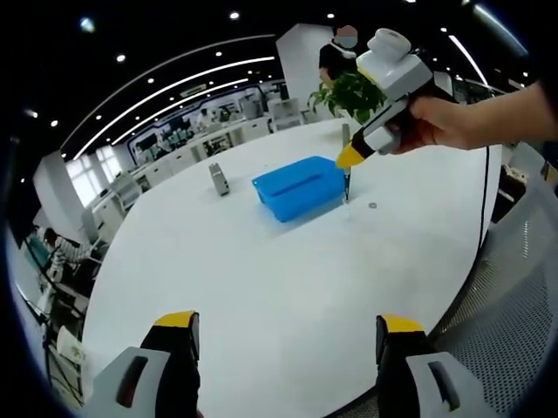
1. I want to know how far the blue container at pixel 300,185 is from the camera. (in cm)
41.0
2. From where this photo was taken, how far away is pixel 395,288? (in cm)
18.3
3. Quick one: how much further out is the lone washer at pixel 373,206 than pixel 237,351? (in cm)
14.2
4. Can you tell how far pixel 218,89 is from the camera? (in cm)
402.6
